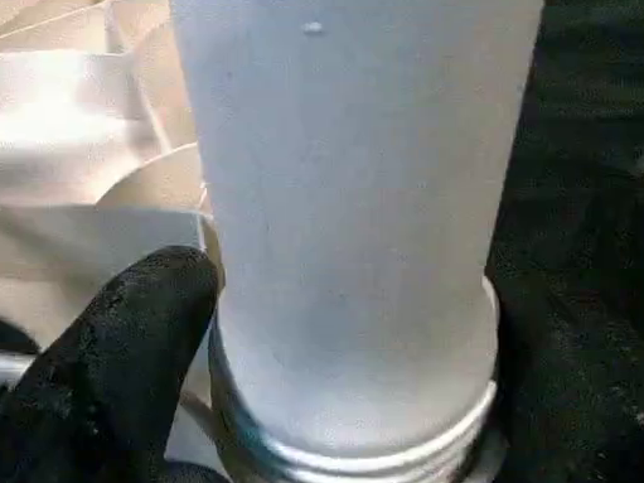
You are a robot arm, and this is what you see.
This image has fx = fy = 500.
Q: distance from camera to the socket near [361, 469]? Tell me briefly.
A: 0.073 m, roughly.
Q: What distance is pixel [368, 423] from the camera at? Tell me briefly.
A: Looks like 0.070 m.
Q: Estimate how far from the lens pixel [424, 418] is. Tell me briefly.
A: Maybe 0.071 m.
Q: Say the depth of pixel [325, 453]. Tell me briefly.
A: Maybe 0.073 m.
Q: Tell me the distance from the viewpoint to pixel [371, 445]. Tell me briefly.
A: Close to 0.072 m.
Q: Quick one: depth of pixel [363, 472]? Tell me briefly.
A: About 0.073 m from the camera.
Q: How far apart are the socket near [361, 469] and pixel [424, 418] in real space, point to point? Answer in a sentence.
A: It comes to 0.012 m.
